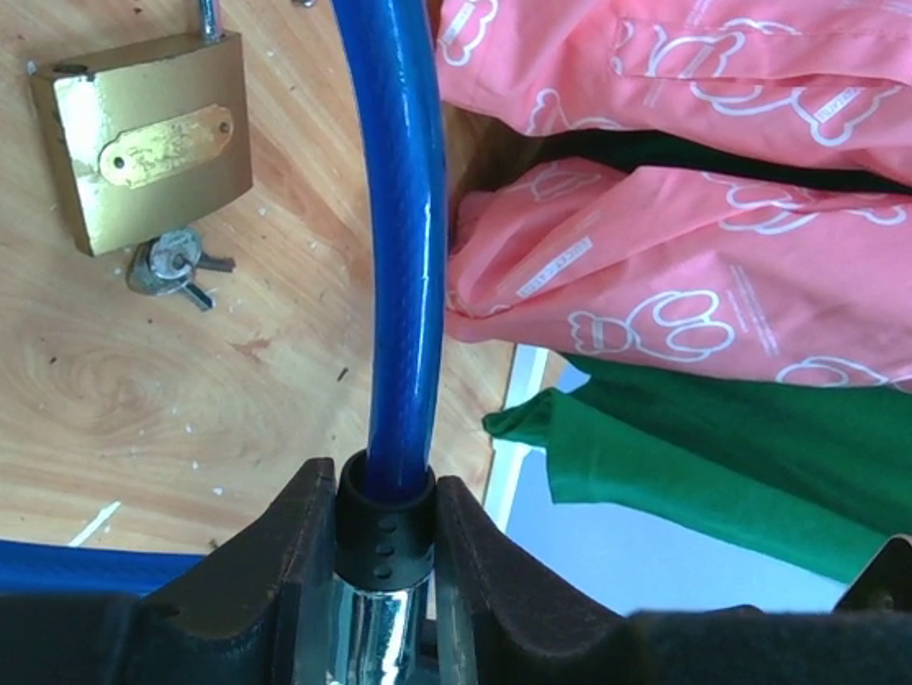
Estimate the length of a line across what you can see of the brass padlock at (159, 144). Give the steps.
Actual size: about 5.2 cm
Opposite edges: (119, 48), (192, 220)
Size in pixels = sqrt((192 - 119)^2 + (220 - 48)^2) = 187 px
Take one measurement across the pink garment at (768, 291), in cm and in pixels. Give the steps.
Actual size: about 7.9 cm
Opposite edges: (755, 379), (784, 187)
Size in pixels = sqrt((784 - 755)^2 + (379 - 187)^2) = 194 px
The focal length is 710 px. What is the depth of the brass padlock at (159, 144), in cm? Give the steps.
Depth = focal length * actual size / size in pixels = 710 * 5.2 / 187 = 19.7 cm
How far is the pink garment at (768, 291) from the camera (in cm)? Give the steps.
Depth = focal length * actual size / size in pixels = 710 * 7.9 / 194 = 28.9 cm
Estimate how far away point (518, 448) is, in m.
0.661
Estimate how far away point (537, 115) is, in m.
0.321
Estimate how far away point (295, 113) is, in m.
0.268
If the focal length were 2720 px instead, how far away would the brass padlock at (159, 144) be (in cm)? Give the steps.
Depth = focal length * actual size / size in pixels = 2720 * 5.2 / 187 = 75.6 cm
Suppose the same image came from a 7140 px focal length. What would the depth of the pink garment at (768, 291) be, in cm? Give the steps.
Depth = focal length * actual size / size in pixels = 7140 * 7.9 / 194 = 290.8 cm
